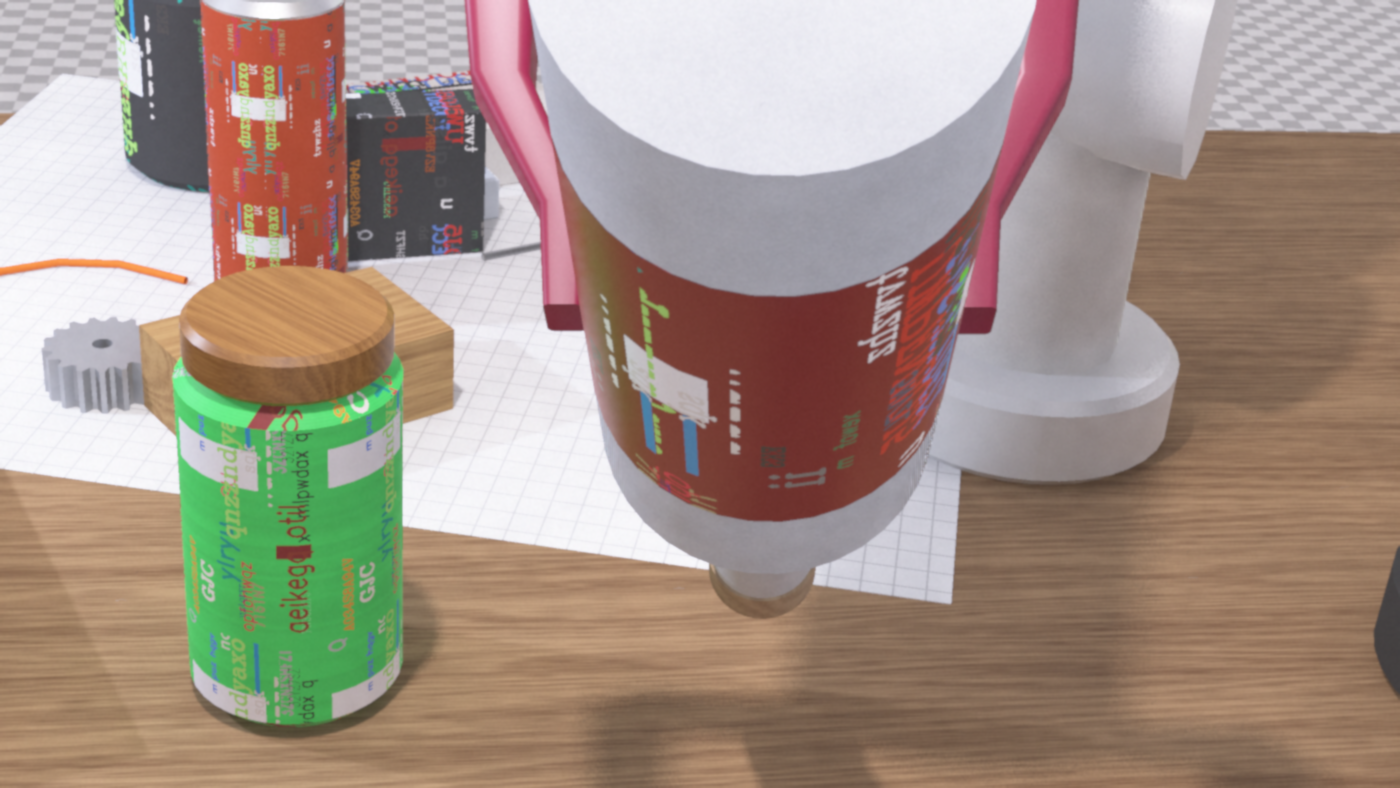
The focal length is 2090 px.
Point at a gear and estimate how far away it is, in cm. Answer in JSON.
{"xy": [94, 365], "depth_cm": 75.9}
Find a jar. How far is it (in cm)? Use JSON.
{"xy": [291, 493], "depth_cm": 57.1}
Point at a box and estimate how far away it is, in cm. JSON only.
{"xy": [415, 174], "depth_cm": 87.4}
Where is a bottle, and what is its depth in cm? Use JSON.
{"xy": [774, 255], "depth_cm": 31.7}
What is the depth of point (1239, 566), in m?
0.731
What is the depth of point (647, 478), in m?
0.437
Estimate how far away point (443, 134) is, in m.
0.869
